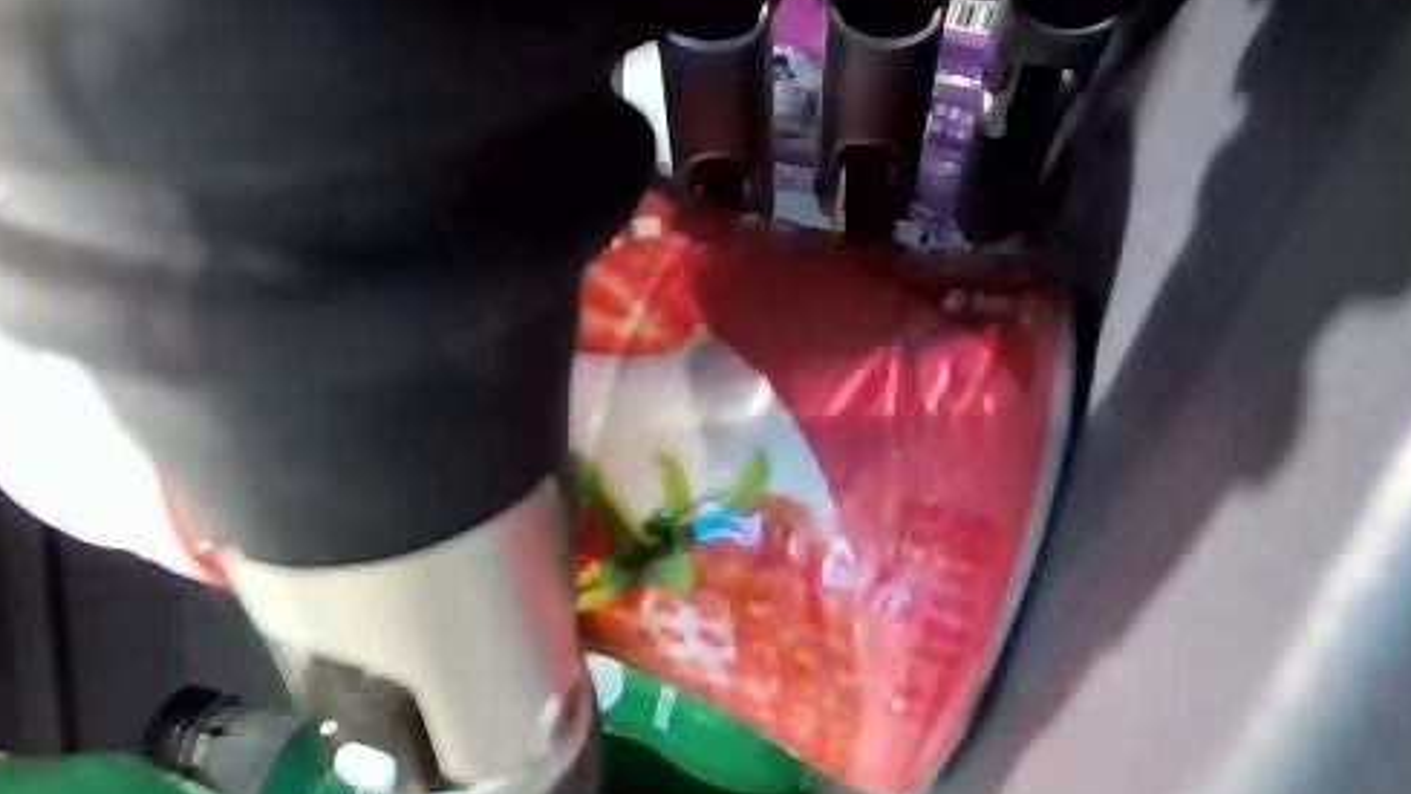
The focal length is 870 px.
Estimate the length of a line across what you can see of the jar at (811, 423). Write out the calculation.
Physical span ~ 5.4 cm
Opposite edges: (751, 724), (847, 246)
Span in pixels = sqrt((847 - 751)**2 + (724 - 246)**2) = 488 px
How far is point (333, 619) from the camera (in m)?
0.073
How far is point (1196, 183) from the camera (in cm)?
7.6
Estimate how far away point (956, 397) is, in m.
0.086
